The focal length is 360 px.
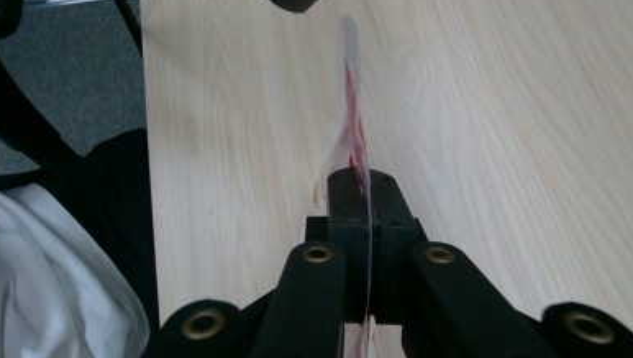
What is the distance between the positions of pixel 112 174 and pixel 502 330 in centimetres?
40.9

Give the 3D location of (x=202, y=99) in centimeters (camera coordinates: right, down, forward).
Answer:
(-10.1, -7.1, 31.9)

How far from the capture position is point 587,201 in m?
0.284

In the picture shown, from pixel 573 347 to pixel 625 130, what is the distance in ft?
1.148

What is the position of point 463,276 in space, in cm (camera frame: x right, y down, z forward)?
(2.7, 1.8, 6.4)

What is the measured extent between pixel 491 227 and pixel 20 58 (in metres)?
1.320

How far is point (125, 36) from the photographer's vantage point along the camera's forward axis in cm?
106.2

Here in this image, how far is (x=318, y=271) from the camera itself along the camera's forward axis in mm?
66

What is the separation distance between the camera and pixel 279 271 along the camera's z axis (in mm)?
274

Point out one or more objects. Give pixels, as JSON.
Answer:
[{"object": "film", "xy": [351, 102]}]

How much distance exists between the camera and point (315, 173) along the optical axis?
0.296m

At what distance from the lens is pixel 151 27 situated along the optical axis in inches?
13.55

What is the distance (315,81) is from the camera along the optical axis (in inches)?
12.71

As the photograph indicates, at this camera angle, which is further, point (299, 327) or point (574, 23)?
point (574, 23)

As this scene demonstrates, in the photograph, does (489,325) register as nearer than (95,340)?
Yes

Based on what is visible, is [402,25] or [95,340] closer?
[95,340]

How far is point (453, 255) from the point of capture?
0.071 meters

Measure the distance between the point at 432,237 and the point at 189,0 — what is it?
319 mm
